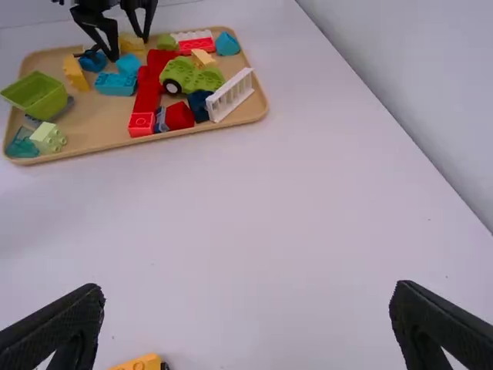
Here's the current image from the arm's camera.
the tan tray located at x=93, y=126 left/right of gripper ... left
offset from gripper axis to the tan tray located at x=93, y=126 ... left by 231 millimetres / down by 39 millimetres
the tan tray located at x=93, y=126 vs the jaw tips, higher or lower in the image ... higher
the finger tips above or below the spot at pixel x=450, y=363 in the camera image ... above
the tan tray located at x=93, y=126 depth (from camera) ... 445 millimetres
